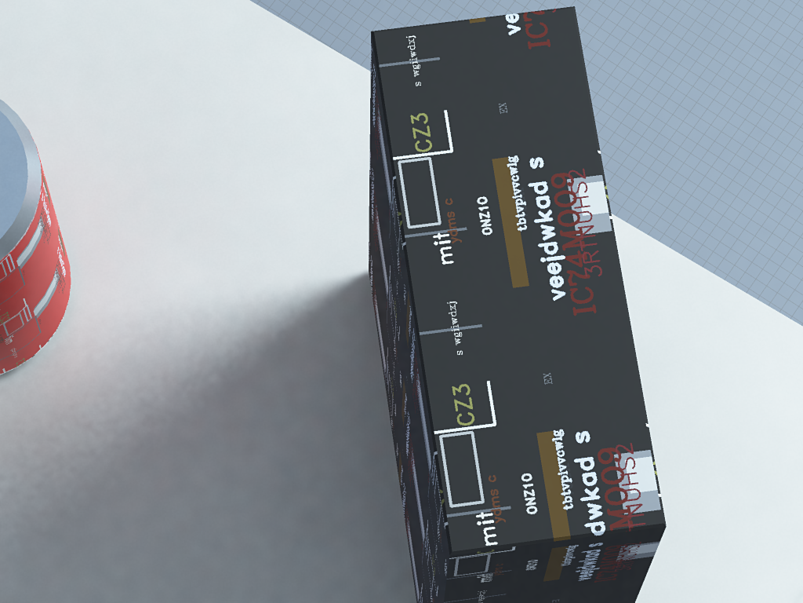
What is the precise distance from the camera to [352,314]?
103.4 cm

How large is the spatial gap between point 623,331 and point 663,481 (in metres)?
0.215

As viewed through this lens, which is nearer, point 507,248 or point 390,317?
point 507,248

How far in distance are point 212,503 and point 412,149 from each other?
0.749ft

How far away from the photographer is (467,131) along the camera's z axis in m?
0.829

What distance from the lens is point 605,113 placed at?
2332mm

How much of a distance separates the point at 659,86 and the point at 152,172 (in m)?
1.331

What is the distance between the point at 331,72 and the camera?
3.494ft

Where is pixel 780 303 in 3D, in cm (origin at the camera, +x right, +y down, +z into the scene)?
(30.6, 0.2, 228.0)

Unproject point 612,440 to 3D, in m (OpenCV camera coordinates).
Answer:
(0.060, 0.039, 0.799)

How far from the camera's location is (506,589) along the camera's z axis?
838 mm

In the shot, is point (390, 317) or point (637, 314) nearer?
point (390, 317)

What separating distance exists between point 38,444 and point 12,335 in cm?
4.7

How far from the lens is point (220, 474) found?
1.013 meters

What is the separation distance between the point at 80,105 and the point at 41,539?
0.548 feet

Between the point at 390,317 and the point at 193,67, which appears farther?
the point at 193,67

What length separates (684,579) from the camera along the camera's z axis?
1.003 metres

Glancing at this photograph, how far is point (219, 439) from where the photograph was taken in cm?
101.8

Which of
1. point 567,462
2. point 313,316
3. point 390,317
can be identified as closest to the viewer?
point 567,462

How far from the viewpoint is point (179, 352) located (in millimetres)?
1028

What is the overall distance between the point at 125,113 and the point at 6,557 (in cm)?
17.5

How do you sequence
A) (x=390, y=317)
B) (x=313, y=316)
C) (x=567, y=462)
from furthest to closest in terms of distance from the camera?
1. (x=313, y=316)
2. (x=390, y=317)
3. (x=567, y=462)

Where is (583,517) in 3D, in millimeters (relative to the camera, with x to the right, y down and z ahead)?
(51, 60, 791)
